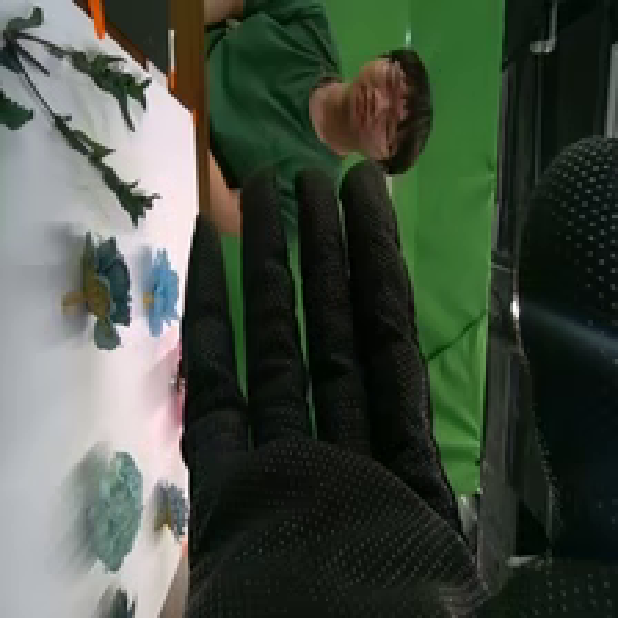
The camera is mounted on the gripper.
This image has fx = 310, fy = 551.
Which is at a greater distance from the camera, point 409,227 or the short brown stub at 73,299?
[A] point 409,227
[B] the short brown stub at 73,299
[A]
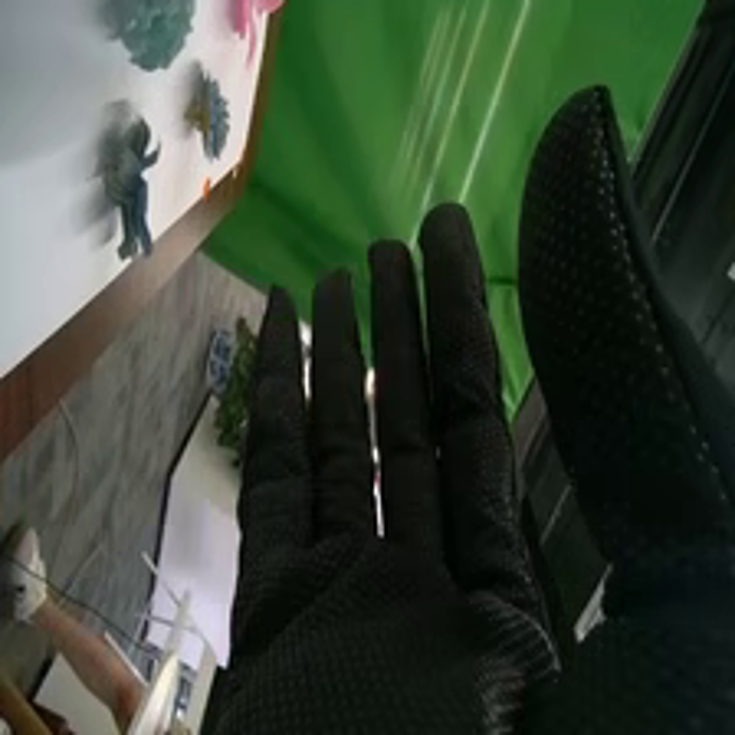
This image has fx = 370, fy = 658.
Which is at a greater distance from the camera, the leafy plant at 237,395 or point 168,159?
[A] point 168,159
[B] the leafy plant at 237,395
[B]
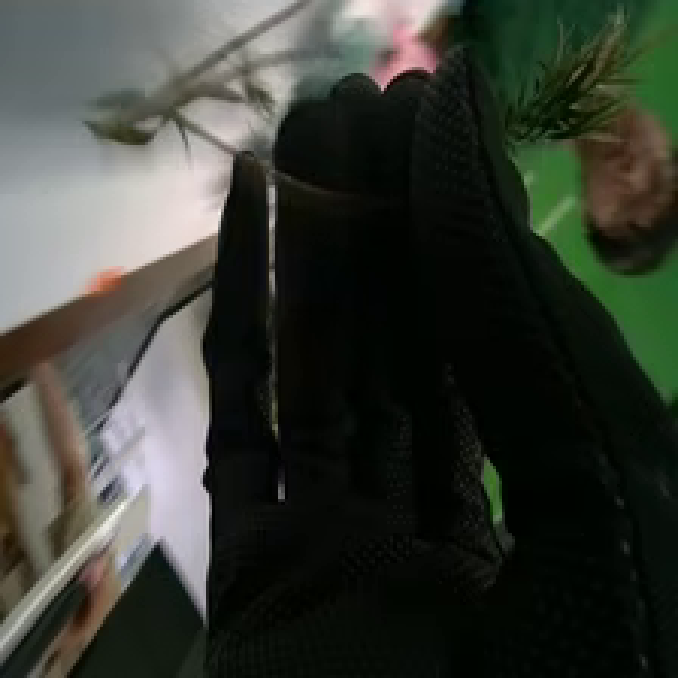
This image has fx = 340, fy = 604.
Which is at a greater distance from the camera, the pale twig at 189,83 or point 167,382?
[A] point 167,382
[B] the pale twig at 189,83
[A]
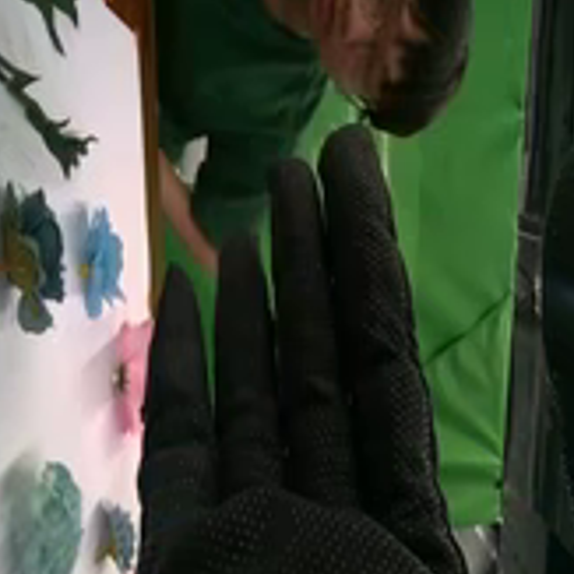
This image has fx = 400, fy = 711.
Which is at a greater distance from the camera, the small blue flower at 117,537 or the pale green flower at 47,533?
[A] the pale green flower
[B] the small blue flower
[B]
